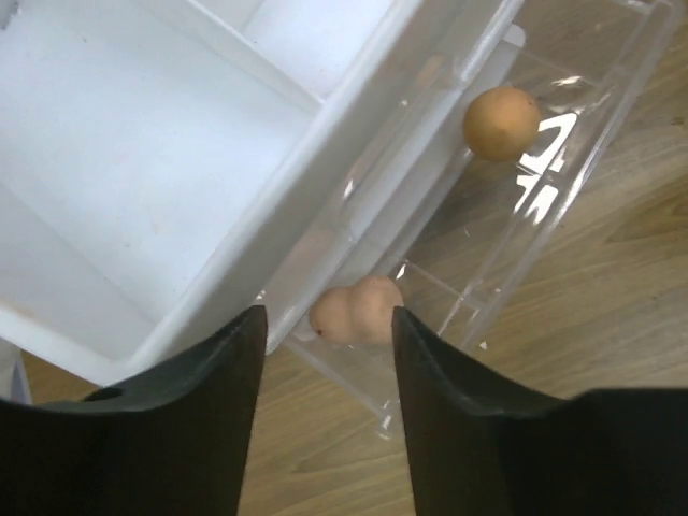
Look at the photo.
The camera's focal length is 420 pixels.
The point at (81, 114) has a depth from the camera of 0.156m.
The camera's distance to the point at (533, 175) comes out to 0.309m.
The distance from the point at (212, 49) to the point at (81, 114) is 0.059m.
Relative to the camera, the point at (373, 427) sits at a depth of 0.322m.
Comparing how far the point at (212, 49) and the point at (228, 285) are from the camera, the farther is the point at (212, 49).
